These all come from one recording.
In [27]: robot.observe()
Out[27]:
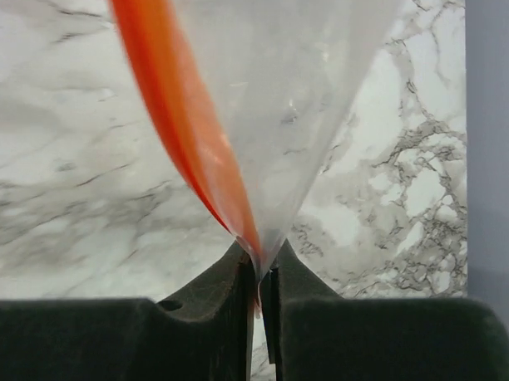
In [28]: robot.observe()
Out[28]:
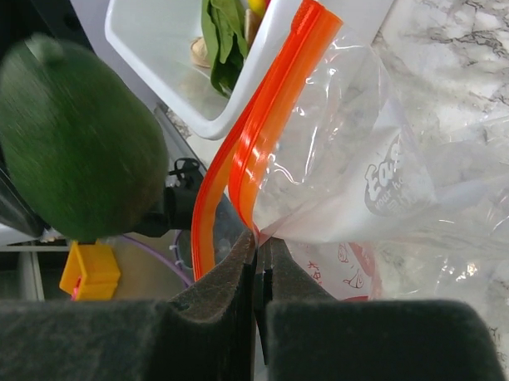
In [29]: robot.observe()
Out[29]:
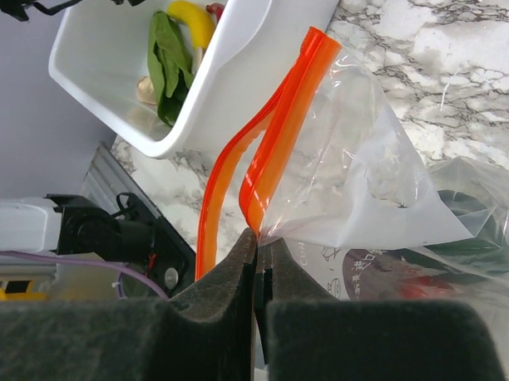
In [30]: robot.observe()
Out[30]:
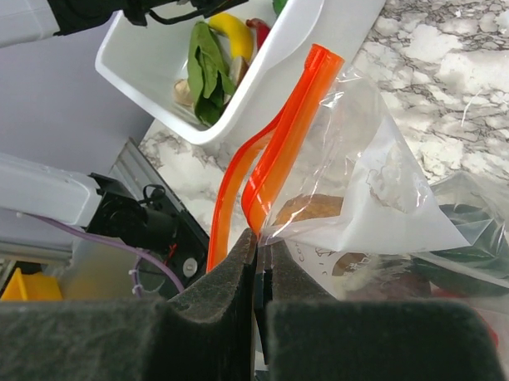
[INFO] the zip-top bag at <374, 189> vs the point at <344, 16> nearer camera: the zip-top bag at <374, 189>
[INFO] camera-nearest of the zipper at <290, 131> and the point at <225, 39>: the zipper at <290, 131>
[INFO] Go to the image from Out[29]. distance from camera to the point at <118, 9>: 60.7 cm
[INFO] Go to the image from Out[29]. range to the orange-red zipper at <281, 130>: 12.1 cm
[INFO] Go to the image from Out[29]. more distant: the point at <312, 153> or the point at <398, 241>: the point at <398, 241>
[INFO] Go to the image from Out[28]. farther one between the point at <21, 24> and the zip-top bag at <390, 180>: the point at <21, 24>
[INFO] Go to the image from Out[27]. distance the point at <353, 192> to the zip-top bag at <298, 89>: 9.0 cm
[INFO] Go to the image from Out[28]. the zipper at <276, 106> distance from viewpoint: 12.2 cm
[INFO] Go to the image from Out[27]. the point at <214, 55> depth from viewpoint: 21.2 cm
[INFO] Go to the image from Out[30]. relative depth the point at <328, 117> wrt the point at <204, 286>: 4.8 cm
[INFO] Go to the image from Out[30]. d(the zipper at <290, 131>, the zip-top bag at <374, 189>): 3.9 cm
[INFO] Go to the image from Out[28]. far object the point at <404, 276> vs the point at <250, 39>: the point at <250, 39>
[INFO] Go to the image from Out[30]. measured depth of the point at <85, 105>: 71.2 cm
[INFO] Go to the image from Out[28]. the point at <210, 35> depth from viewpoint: 49.3 cm
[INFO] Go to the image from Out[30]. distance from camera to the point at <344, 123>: 13.5 cm
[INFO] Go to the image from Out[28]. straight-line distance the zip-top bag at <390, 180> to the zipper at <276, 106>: 5.3 cm
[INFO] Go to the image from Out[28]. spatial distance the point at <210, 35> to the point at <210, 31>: 0.6 cm
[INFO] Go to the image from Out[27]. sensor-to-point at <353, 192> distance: 27.3 cm
